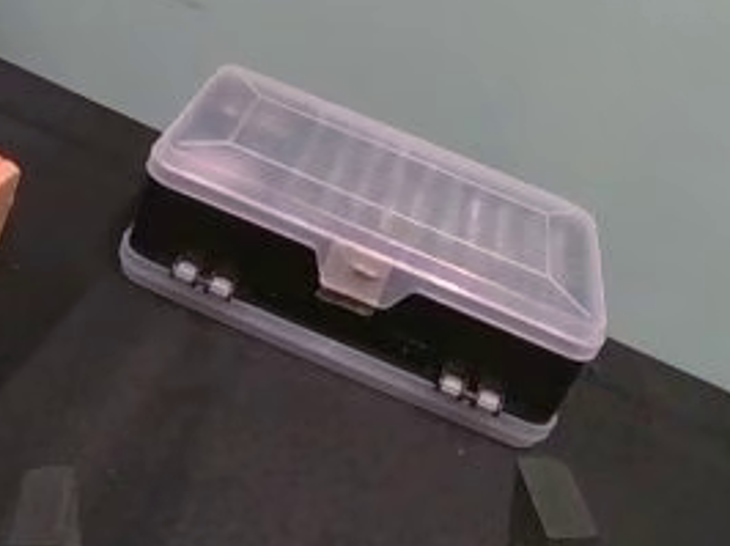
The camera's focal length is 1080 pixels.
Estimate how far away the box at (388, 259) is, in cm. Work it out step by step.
Real size ≈ 15.2 cm
Edges: (148, 160), (599, 347)
Size in the image = √((599 - 148)² + (347 - 160)²) = 488 px
Distance = focal length × real size / size in the image = 1080 × 15.2 / 488 = 33.6 cm
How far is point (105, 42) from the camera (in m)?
0.756
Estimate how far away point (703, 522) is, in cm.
35.4
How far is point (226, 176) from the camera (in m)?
0.350
